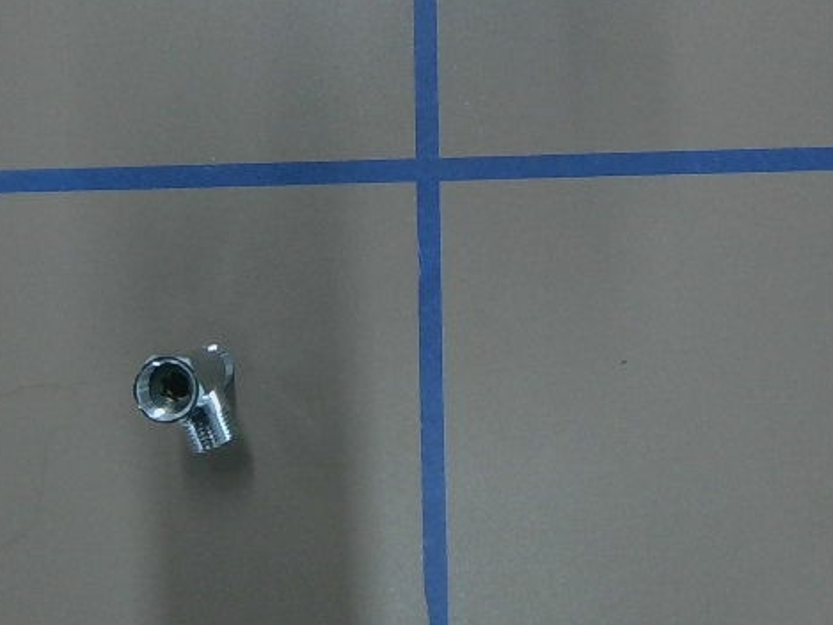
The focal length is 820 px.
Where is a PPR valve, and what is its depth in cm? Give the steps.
Location: (178, 387)
Opposite edges: (137, 402), (228, 398)
Size in the image = sqrt((228 - 137)**2 + (402 - 398)**2) = 91 px
Physical size ~ 3.6 cm
Distance = focal length * physical size / size in the image = 820 * 3.6 / 91 = 32.4 cm
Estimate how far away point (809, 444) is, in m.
0.346
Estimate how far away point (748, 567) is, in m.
0.346
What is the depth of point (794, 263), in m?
0.347
